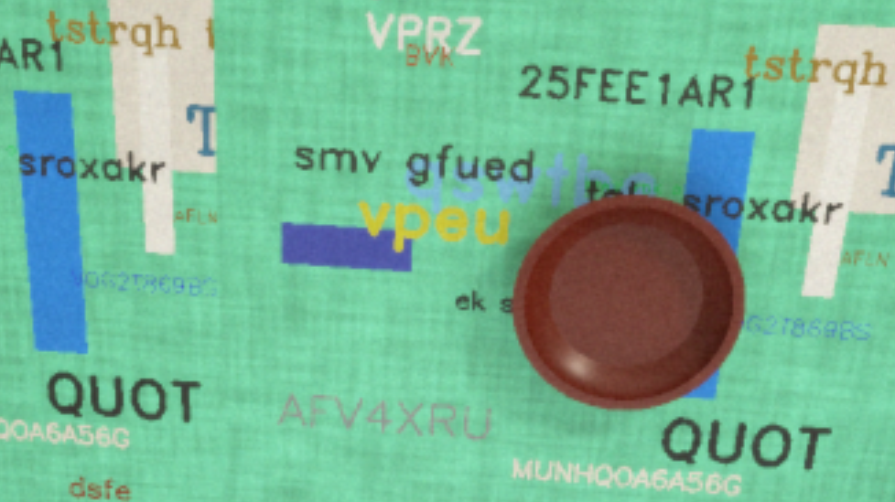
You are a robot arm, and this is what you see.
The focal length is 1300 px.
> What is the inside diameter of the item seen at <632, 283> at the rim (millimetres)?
Roughly 50 mm
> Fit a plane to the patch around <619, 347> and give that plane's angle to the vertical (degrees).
Roughly 90 deg
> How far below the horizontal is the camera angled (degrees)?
Roughly 72 deg
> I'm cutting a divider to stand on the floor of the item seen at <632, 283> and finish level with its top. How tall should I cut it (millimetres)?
Roughly 7 mm
